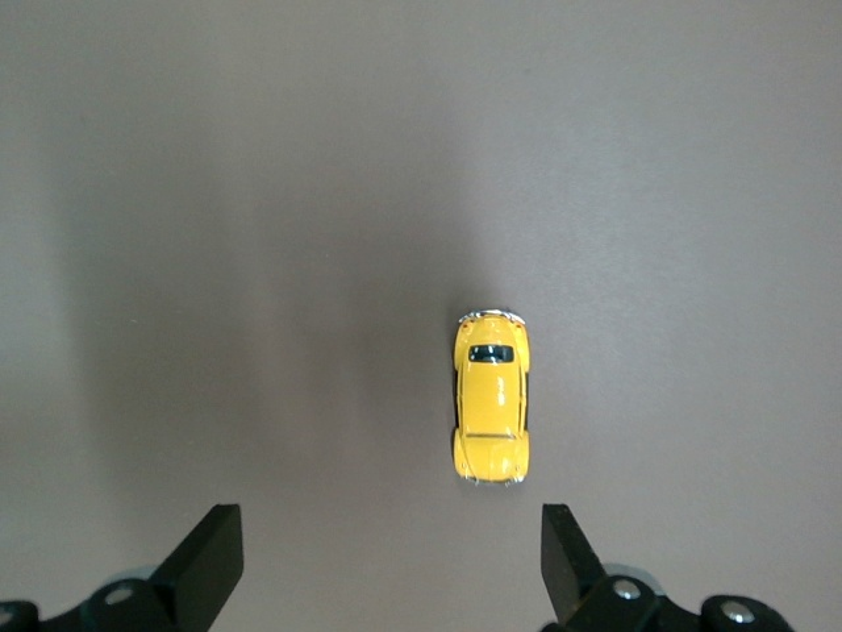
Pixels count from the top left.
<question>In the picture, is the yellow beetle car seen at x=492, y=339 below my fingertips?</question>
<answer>No.</answer>
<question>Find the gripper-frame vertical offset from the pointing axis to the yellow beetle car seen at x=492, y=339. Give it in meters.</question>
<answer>The TCP, moving up or down in the gripper's frame to center on the yellow beetle car seen at x=492, y=339, needs to go 0.039 meters up.</answer>
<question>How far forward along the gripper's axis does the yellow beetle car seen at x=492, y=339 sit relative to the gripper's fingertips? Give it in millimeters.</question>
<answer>Projected onto the approach axis, the distance from the fingertips to the yellow beetle car seen at x=492, y=339 comes to 148 millimeters.</answer>
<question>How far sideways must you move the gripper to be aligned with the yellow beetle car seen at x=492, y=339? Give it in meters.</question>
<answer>The left/right gap between the gripper fingers and the yellow beetle car seen at x=492, y=339 measures 0.051 meters right.</answer>
